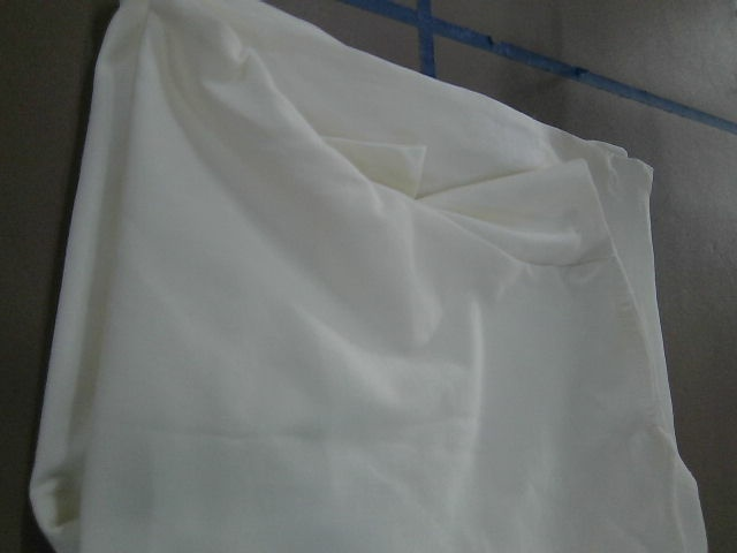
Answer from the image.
> Say the depth of point 61,536. Measure in centimeters.
17.2
> Say the depth of point 717,206. Measure in centimeters.
42.4
> Say the depth of point 640,216. Measure in centimeters.
35.4
> Say the depth of point 675,244. Measure in centimeters.
38.4
> Say the depth of point 419,417. Measure in centimeters.
24.0
